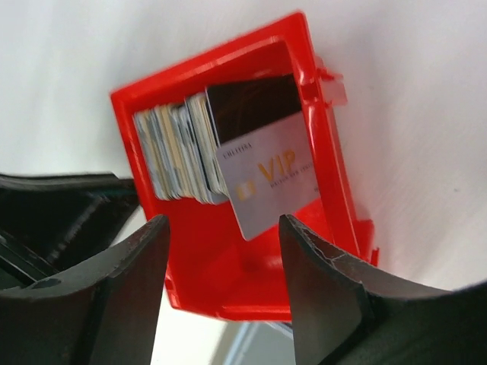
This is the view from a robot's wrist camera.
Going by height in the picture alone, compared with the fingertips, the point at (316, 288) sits lower.
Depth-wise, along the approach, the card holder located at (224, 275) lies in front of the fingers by 2 centimeters.
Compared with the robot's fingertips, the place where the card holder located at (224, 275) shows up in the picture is lower.
